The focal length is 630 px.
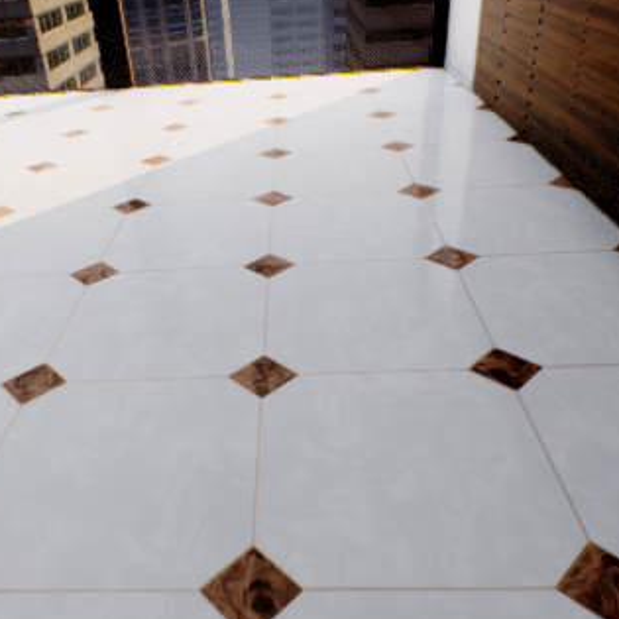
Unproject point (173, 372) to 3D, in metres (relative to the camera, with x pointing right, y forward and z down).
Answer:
(-0.45, 2.02, 0.20)

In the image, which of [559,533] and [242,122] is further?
[242,122]

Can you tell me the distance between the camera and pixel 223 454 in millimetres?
1704

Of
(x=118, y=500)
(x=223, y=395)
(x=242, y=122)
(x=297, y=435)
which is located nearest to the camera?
(x=118, y=500)

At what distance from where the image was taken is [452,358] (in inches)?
80.9

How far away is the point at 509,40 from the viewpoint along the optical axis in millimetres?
4043

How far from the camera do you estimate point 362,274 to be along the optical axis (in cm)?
255

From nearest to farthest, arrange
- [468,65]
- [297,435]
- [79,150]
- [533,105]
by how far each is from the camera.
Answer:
1. [297,435]
2. [533,105]
3. [79,150]
4. [468,65]

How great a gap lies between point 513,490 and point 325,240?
4.93 feet

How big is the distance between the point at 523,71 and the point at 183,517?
3.38 metres

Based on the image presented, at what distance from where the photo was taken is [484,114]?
4.43m

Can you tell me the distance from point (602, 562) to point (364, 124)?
137 inches

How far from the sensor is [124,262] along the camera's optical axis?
2.71 metres

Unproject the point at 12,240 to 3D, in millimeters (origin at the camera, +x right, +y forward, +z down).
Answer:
(-1456, 2942, -337)

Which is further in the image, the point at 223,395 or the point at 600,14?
the point at 600,14

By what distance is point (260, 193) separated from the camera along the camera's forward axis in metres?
3.34

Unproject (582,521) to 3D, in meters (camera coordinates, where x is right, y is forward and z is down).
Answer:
(0.62, 1.51, 0.49)

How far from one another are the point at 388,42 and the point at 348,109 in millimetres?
58868

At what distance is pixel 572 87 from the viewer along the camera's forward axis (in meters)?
3.19

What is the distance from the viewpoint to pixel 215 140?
4210mm

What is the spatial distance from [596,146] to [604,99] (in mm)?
206

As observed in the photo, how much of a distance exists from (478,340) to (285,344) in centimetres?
64

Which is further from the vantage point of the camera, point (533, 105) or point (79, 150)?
point (79, 150)
